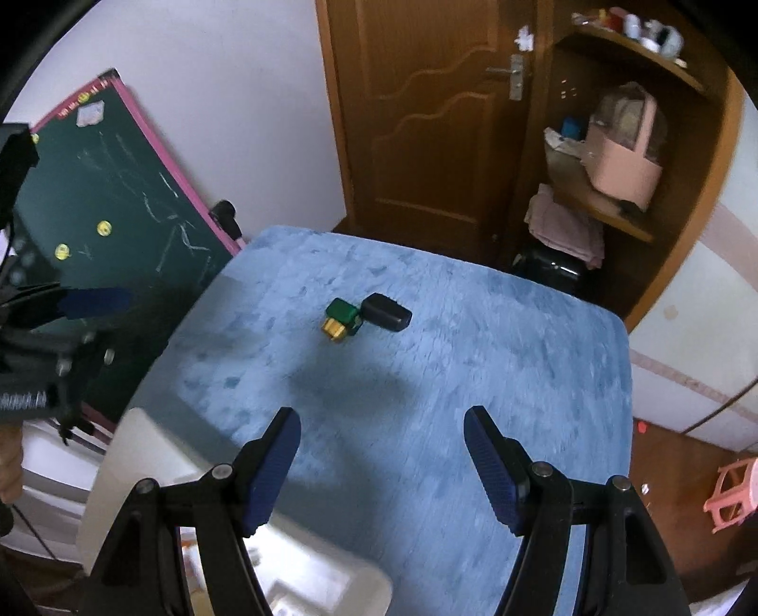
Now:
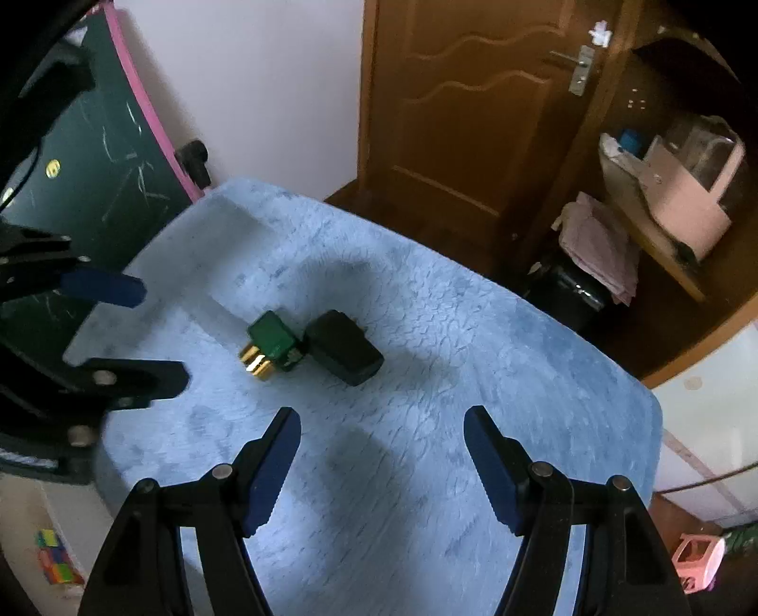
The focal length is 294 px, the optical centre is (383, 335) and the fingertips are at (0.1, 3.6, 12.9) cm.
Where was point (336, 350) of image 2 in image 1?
[382, 313]
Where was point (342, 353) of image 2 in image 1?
[386, 314]
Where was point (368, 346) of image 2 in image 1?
[401, 308]
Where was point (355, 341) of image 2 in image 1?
[392, 306]
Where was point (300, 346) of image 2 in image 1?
[360, 314]
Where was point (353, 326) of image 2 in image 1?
[389, 299]
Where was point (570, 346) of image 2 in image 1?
[532, 290]
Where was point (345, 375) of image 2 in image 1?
[390, 326]
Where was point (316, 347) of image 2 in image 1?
[369, 314]
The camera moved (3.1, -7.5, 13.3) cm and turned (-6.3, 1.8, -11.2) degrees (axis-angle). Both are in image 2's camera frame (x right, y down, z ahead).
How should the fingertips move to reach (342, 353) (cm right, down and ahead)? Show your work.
Match in image 1: (386, 314)
Lens distortion: small
Corrected for the turn = (386, 314) rotated by (6.3, -1.8, 11.2) degrees = (384, 281)
Disparity in y = 281 - 353 = -72 px
Pixels from centre = 281 - 335 = -54 px
Depth = (focal length · move down - pixels from centre · move ahead) / disparity = (294 · (-7.5) - (-54) · 13.3) / (-72) = (-2205 - (-718.2)) / (-72) = -1486.8 / (-72) = 20.6 cm
Right of the camera = (x - centre x) · depth / focal length = (342 - 383) · 20.6 / 294 = -2.9 cm
Down from the camera = (y - centre y) · depth / focal length = (353 - 335) · 20.6 / 294 = 1.3 cm
From the fingertips = (right, down, depth) - fingertips = (-2.9, 1.3, 20.6) - (0.1, 3.6, 12.9) = (-3.0, -2.3, 7.7) cm
Between the fingers? no
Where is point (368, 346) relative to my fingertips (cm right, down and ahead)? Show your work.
Match in image 1: (401, 308)
Lens distortion: small
Corrected for the turn = (401, 308) rotated by (6.3, -1.8, 11.2) degrees = (400, 278)
Disparity in y = 278 - 346 = -68 px
Pixels from centre = 278 - 335 = -57 px
Depth = (focal length · move down - pixels from centre · move ahead) / disparity = (294 · (-7.5) - (-57) · 13.3) / (-68) = (-2205 - (-758.1)) / (-68) = -1446.9 / (-68) = 21.3 cm
Right of the camera = (x - centre x) · depth / focal length = (368 - 383) · 21.3 / 294 = -1.1 cm
Down from the camera = (y - centre y) · depth / focal length = (346 - 335) · 21.3 / 294 = 0.8 cm
From the fingertips = (right, down, depth) - fingertips = (-1.1, 0.8, 21.3) - (0.1, 3.6, 12.9) = (-1.2, -2.8, 8.4) cm
Between the fingers? no
